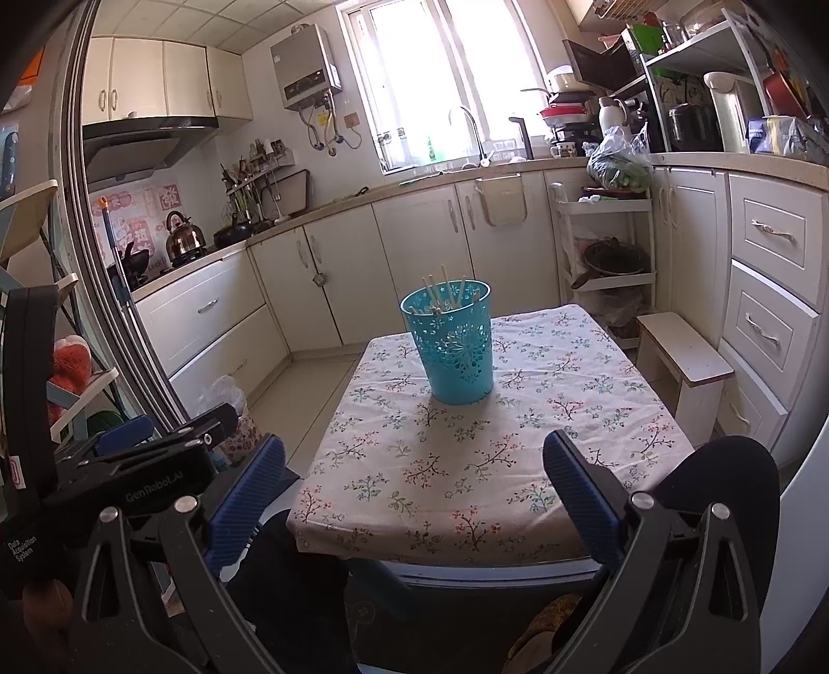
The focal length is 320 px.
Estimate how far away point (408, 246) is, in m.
1.333
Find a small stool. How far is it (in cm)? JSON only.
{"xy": [684, 358], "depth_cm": 61.1}
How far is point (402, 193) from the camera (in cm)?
122.0
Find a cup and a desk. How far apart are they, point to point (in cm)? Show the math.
Cup: at (451, 348), depth ≈ 42.0 cm
Desk: at (518, 519), depth ≈ 27.4 cm
Gap in the image plane ≈ 18.0 cm
Depth gap = 42.0 − 27.4 = 14.6 cm
Straight-line distance = √(gap in the image plane² + depth gap²) = √(18.0² + 14.6²) = 23.2 cm
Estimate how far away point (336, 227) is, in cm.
134.9
